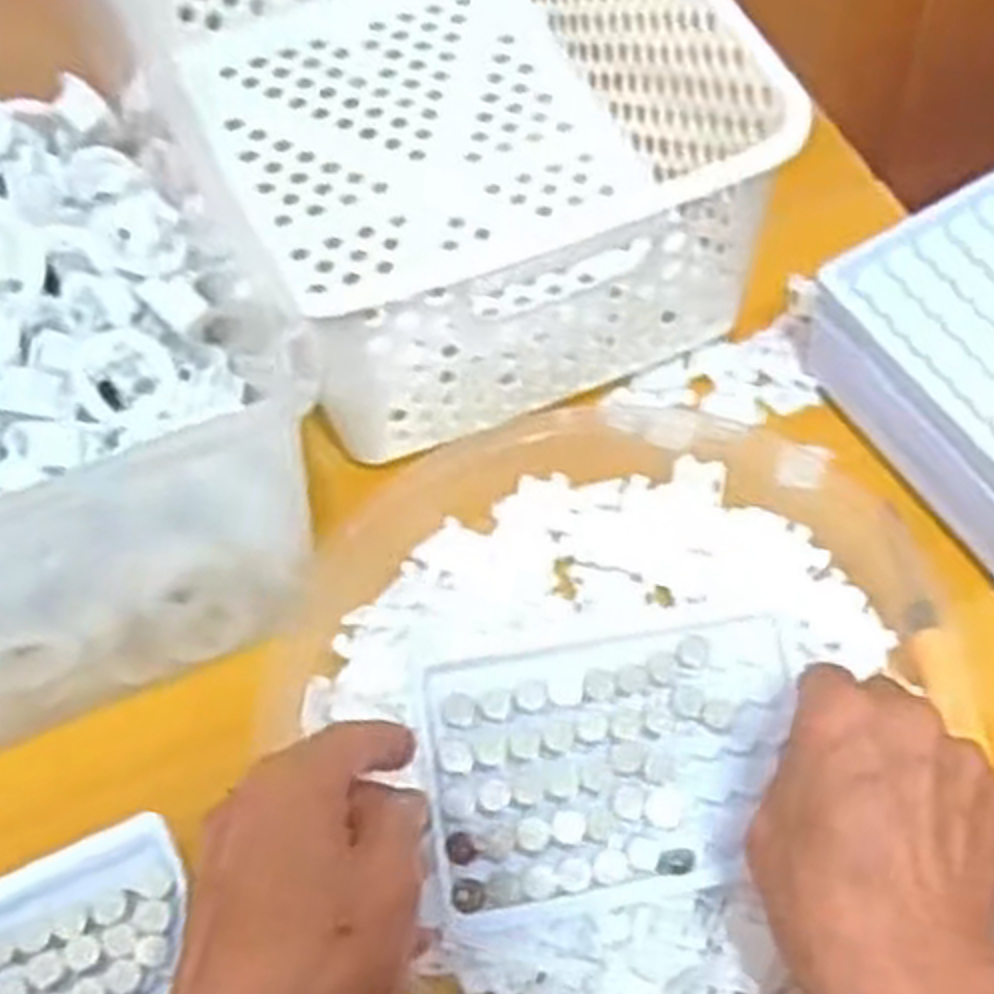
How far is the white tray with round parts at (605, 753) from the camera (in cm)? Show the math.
Opposite edges: (420, 773), (795, 705)
True size: about 12.8 cm
Apparent size = sqrt((795 - 420)^2 + (773 - 705)^2) = 381 px
Focal length: about 1360 px
Depth = focal length * true size / apparent size = 1360 * 12.8 / 381 = 45.7 cm
